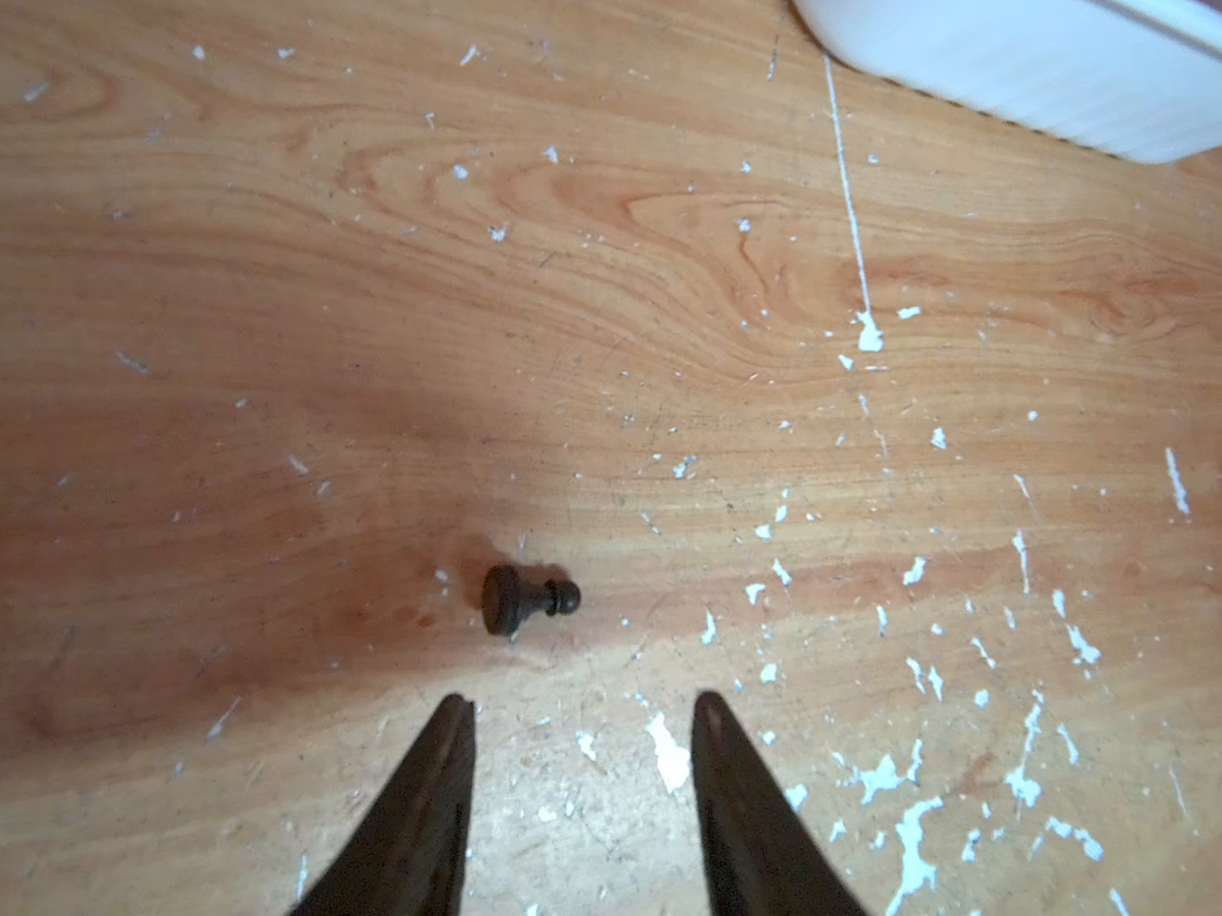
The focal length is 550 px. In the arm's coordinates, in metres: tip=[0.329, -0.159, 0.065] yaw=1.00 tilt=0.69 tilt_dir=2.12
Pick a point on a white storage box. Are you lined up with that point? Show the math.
White storage box: at (1056, 34)
Going straight down, the gripper lands at: (516, 648)
Error right in the picture ≈ 0.146 m
Error up in the picture ≈ 0.161 m
Picture right, in the arm's axes = (cos(yaw), sin(yaw)) = (cos(1.00), sin(1.00)) = (0.540, 0.841)
Picture up, in the arm's axes = (-sin(yaw), cos(yaw)) = (-0.841, 0.540)
Move = error right × picture right + error up × picture up = 0.146 × (0.540, 0.841) + 0.161 × (-0.841, 0.540) = (-0.057, 0.210) m
New position = tip + move = (0.329, -0.159) + (-0.057, 0.210) = (0.272, 0.051) m
Length of the move = √((-0.057)² + 0.210²) = 0.218 m
Lined up (within 0.02 m)? 0.218 ≥ 0.02, so no
